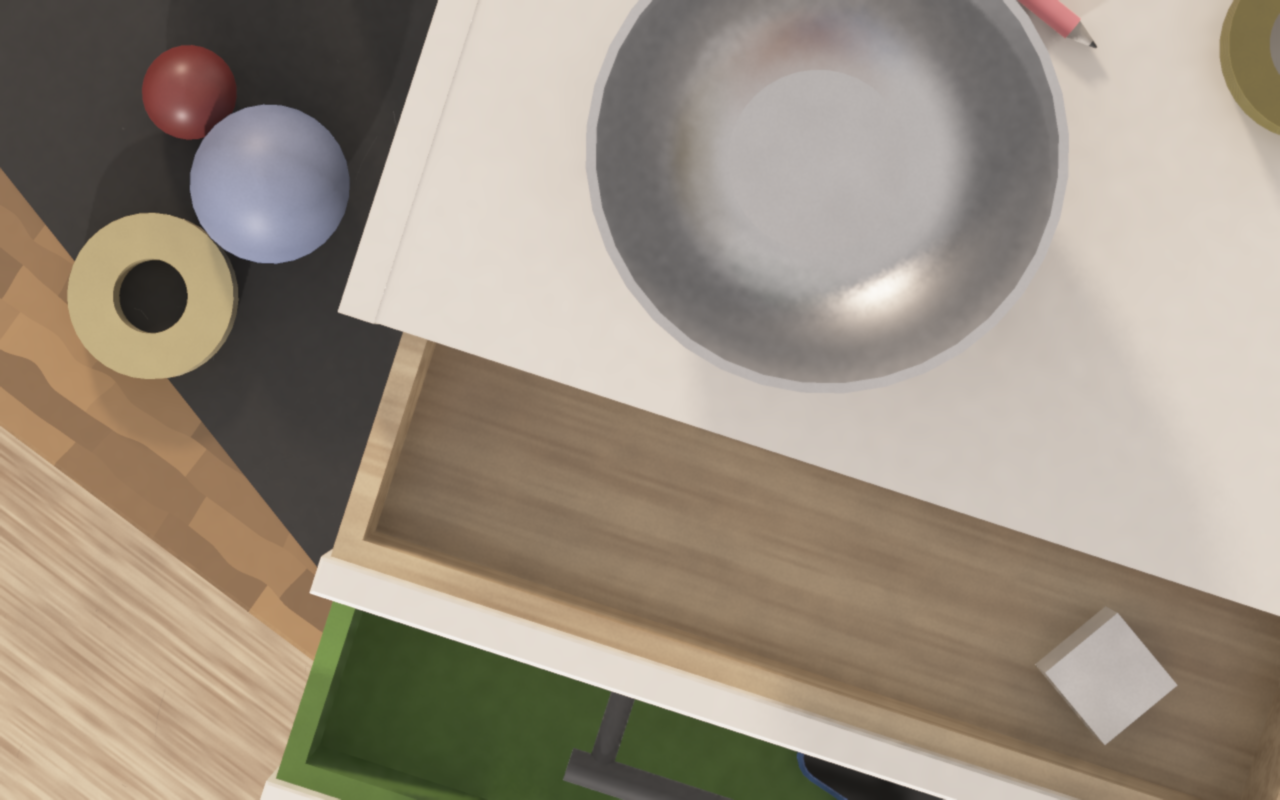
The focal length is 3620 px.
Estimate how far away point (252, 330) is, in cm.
155.8
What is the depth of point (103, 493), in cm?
156.0
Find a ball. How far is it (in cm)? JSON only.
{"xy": [269, 184], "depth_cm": 149.1}
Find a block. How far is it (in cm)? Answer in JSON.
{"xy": [1106, 674], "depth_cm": 117.3}
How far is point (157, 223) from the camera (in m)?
1.538
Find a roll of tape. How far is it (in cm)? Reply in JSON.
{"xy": [107, 277], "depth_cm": 153.9}
